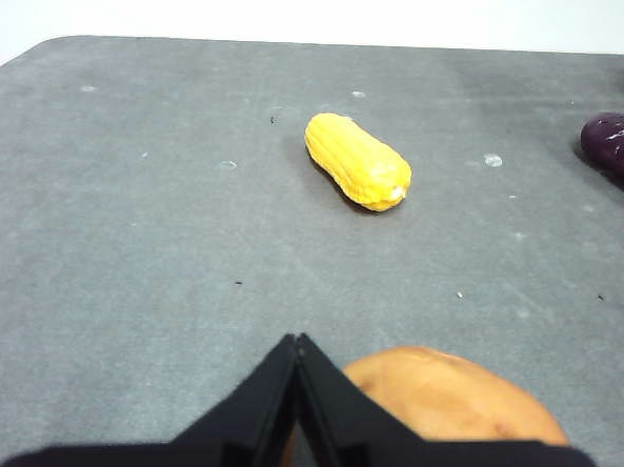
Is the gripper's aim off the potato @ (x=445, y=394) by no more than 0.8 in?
no

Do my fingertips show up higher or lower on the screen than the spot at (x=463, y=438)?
higher

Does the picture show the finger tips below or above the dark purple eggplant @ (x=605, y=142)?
below

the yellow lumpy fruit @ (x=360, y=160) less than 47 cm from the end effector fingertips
yes

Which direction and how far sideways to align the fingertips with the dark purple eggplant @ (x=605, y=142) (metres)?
right: 0.255 m

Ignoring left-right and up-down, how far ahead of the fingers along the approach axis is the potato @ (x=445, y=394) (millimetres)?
~10 mm

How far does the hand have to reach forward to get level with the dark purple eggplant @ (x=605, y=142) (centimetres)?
~29.8 cm

